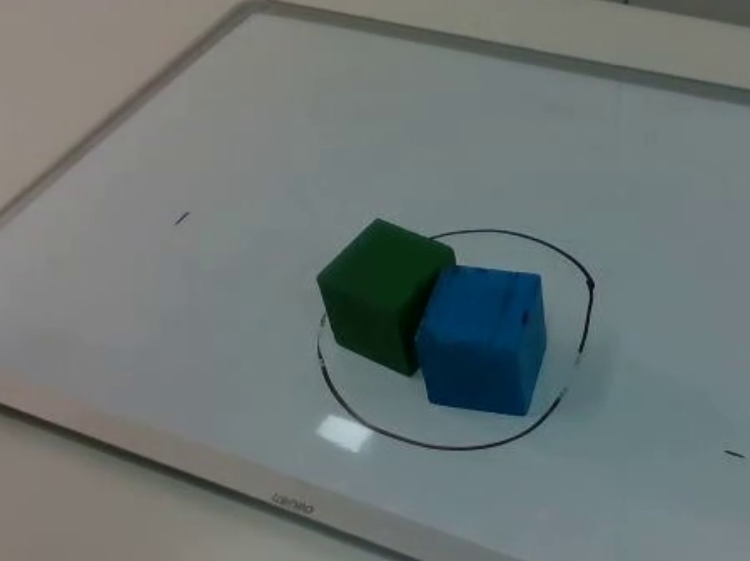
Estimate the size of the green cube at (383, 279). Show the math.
Physical size ≈ 6.6 cm
Opposite edges: (356, 353), (402, 230)
Size in pixels = √((402 - 356)² + (353 - 230)²) = 131 px
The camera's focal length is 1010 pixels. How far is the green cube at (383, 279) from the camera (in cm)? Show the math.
Distance = focal length · physical size / size in pixels = 1010 · 6.6 / 131 = 50.9 cm
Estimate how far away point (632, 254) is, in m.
0.563
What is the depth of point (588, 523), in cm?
44.9
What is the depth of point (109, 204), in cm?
62.8
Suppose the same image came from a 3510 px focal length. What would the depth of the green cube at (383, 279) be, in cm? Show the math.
Distance = focal length · physical size / size in pixels = 3510 · 6.6 / 131 = 176.8 cm
